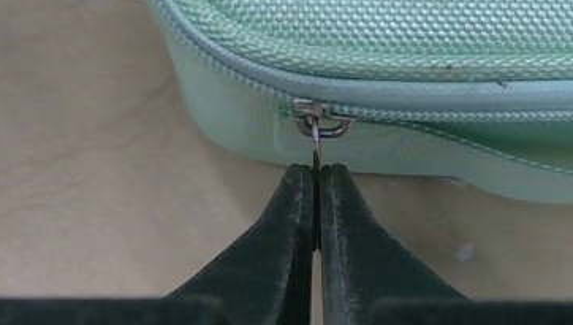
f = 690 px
**What is the depth value of pixel (467, 232)? Give it in cm. No need to be exact. Write numbers in words.**
twenty-one centimetres

**What is the depth value of pixel (546, 173)? Give it in cm. No need to be exact. Write numbers in words.**
seventeen centimetres

**What is the depth value of pixel (537, 62)? Give it in cm. No need to be exact. Write numbers in words.**
twelve centimetres

**What is the depth value of pixel (45, 152)? Give it in cm. No need to be exact. Write numbers in words.**
twenty-two centimetres

